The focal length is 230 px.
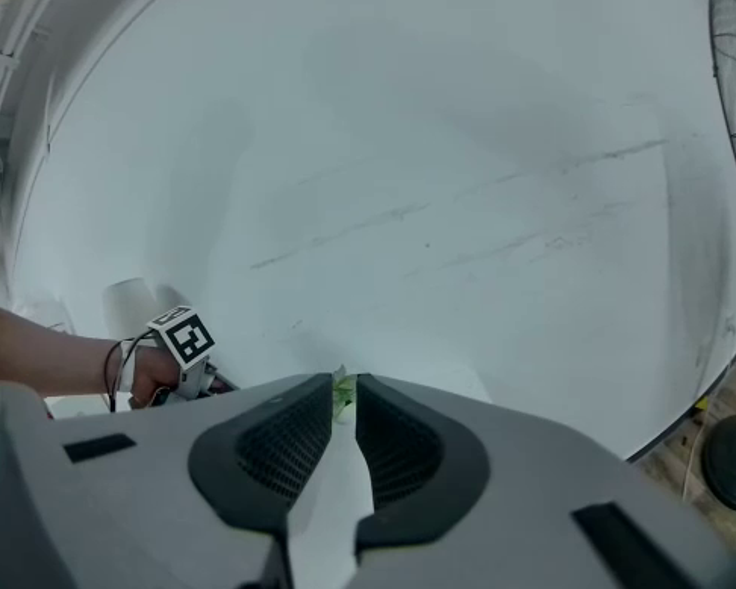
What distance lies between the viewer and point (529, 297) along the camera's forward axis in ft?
1.18

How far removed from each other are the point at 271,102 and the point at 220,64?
207 millimetres

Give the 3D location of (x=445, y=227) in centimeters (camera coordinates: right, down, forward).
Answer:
(12.6, -10.4, 34.7)

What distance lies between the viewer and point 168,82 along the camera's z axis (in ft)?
0.98

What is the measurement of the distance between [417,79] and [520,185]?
249 millimetres

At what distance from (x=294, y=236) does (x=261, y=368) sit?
0.30m

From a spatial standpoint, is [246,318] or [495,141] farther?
[246,318]

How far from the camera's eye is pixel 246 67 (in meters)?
0.29

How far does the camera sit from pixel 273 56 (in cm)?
28.1

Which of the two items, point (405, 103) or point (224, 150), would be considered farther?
point (224, 150)

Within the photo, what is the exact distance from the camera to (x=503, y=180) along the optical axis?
0.32 m

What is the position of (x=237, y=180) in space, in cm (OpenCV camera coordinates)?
(-25.3, -21.5, 36.3)

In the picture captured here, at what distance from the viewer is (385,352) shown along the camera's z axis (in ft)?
1.36

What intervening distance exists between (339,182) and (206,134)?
0.33 metres

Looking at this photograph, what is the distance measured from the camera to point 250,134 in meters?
0.33

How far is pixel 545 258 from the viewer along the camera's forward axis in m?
0.34

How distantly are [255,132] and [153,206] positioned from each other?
341 mm

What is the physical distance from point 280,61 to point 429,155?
353 millimetres

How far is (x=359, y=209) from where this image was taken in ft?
1.17

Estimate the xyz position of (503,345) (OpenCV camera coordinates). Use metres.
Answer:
(0.243, 0.097, 0.385)

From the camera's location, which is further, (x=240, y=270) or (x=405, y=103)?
(x=240, y=270)
